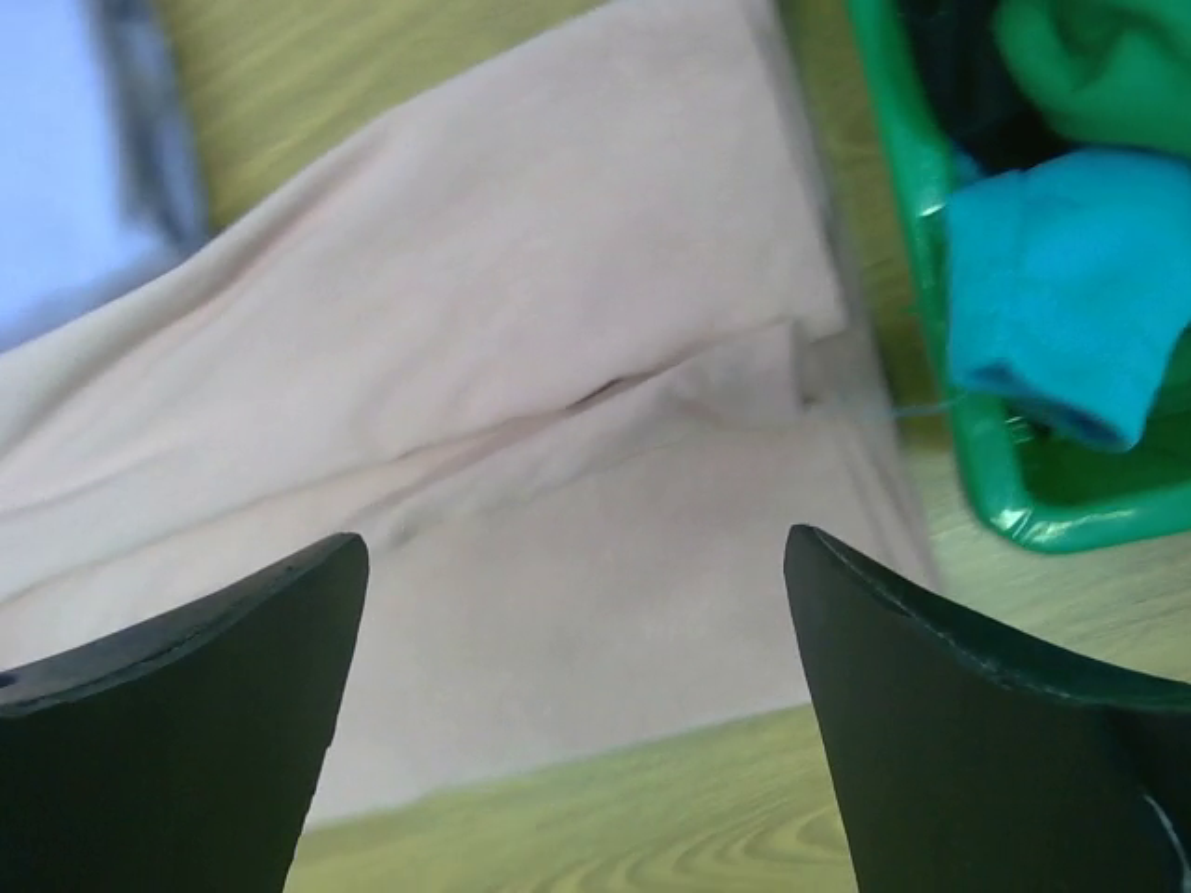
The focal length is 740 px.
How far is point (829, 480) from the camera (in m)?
0.234
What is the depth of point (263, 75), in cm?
25.4
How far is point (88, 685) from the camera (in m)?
0.073
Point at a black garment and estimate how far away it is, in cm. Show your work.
Pixel: (981, 110)
Edge pixels: (929, 101), (1004, 65)
Apparent size = √((1004 − 929)² + (101 − 65)²) = 83 px
Real size ≈ 1.7 cm
Distance from the camera = focal length × real size / apparent size = 740 × 1.7 / 83 = 15.2 cm
